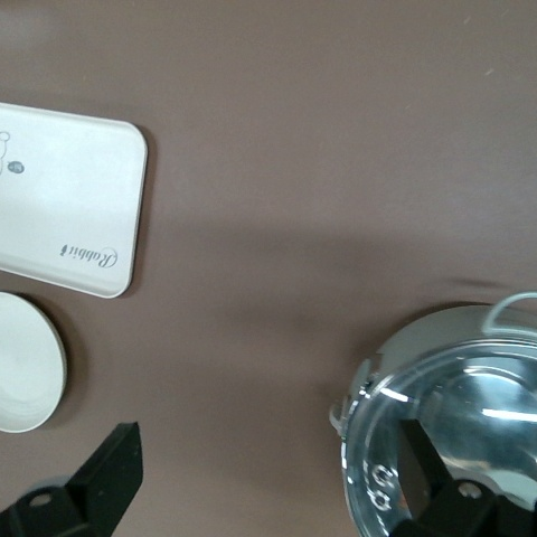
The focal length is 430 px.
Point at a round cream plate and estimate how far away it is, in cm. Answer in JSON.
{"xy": [7, 360], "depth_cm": 61.1}
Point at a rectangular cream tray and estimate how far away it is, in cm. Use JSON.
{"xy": [46, 213], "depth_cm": 56.6}
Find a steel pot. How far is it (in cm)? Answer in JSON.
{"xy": [508, 425], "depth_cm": 40.4}
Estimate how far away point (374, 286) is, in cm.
46.7
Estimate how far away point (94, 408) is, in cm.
58.9
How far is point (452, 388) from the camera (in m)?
0.42
